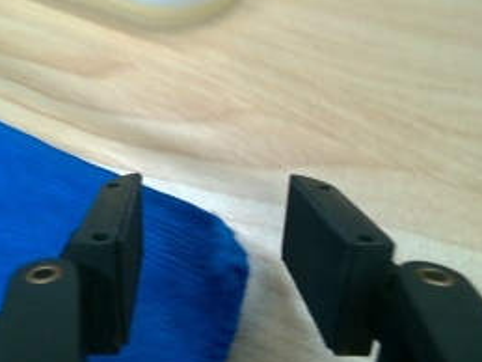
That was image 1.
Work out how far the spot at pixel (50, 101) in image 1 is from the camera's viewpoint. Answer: ~148 millimeters
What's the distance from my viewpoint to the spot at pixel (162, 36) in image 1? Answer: ~169 millimeters
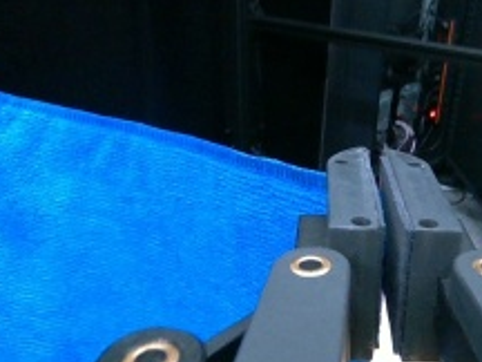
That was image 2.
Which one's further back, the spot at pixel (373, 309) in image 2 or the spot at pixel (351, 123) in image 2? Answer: the spot at pixel (351, 123) in image 2
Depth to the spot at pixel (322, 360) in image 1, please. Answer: ~108 millimeters
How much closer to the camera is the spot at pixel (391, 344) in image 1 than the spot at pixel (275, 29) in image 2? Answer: 1423 millimeters
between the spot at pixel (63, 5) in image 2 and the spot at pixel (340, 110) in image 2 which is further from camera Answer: the spot at pixel (340, 110) in image 2
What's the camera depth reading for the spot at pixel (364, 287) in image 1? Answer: ~76 millimeters
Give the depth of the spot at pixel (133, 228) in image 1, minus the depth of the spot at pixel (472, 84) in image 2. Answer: -1686 millimeters
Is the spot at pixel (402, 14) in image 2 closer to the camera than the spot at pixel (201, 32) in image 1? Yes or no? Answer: no
